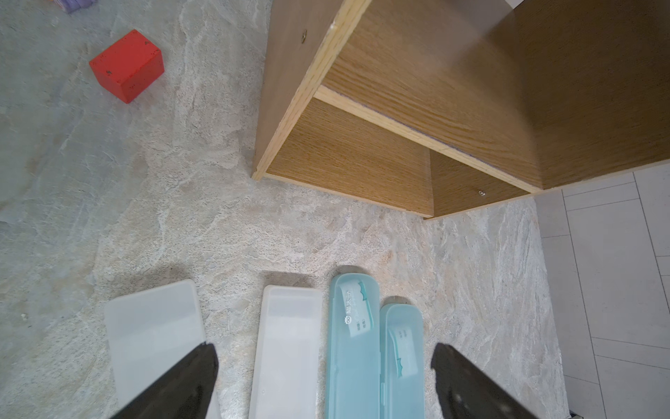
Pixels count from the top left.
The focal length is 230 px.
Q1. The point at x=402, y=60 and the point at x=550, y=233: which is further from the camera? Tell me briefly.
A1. The point at x=550, y=233 is more distant.

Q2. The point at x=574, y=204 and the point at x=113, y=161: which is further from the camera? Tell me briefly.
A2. The point at x=574, y=204 is more distant.

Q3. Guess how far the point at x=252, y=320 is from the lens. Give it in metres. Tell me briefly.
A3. Roughly 0.264 m from the viewpoint.

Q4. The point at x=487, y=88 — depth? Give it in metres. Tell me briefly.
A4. Roughly 0.249 m from the viewpoint.

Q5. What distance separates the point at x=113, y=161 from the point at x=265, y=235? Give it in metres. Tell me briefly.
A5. Somewhere around 0.162 m.

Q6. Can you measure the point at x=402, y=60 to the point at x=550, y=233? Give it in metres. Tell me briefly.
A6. The distance is about 0.724 m.

